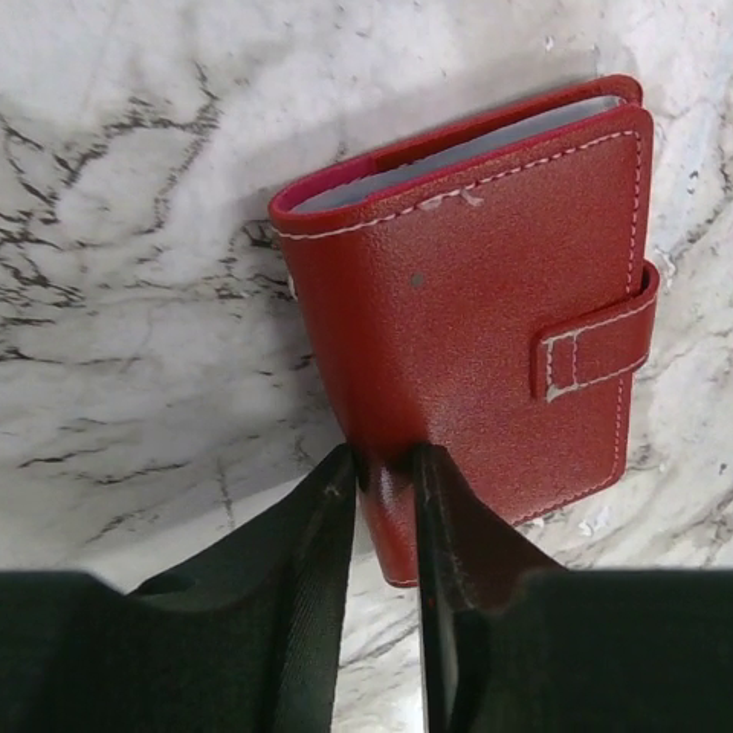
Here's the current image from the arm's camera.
Side to side, the width of the small red folding card holder is about 7.4 centimeters.
The small red folding card holder sits 11.6 centimeters from the camera.
